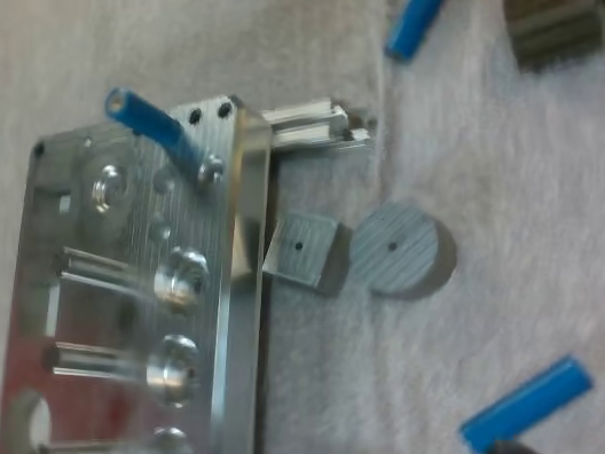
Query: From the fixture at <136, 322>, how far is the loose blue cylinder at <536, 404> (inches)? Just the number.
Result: 8.8
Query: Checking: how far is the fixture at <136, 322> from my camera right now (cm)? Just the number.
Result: 41.8
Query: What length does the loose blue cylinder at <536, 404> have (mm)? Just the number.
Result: 64
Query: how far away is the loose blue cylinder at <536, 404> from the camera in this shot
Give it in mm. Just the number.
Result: 327
